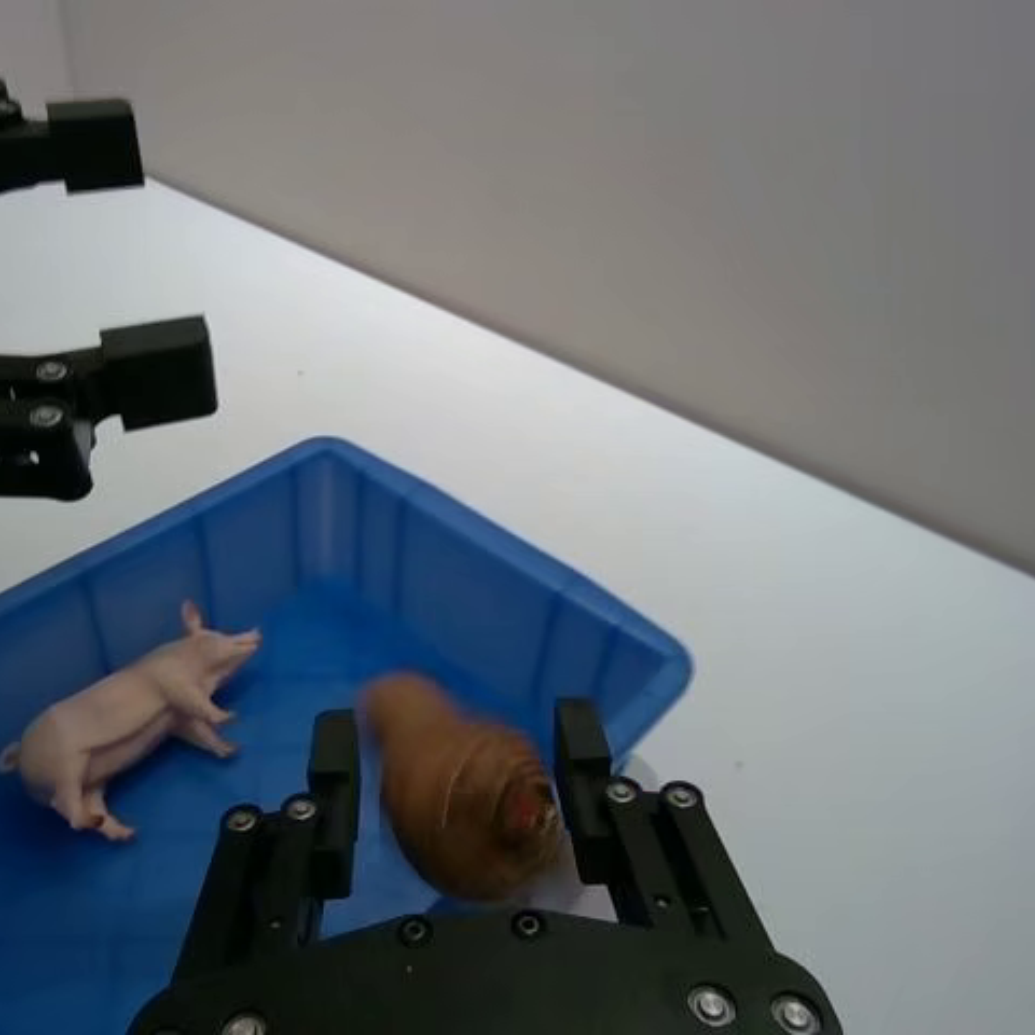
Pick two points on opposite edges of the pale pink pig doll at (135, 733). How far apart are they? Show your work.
Actual size ≈ 9.3 cm
Endpoints: (49, 805), (258, 631)
Apparent size = √((258 − 49)² + (805 − 631)²) = 272 px
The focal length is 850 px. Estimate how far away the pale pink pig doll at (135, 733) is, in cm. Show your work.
Distance = focal length × actual size / apparent size = 850 × 9.3 / 272 = 29.1 cm
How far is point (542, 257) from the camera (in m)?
0.55
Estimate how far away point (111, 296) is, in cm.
58.1
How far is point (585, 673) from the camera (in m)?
0.30
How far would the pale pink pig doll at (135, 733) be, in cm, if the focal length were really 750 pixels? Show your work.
Distance = focal length × actual size / apparent size = 750 × 9.3 / 272 = 25.6 cm
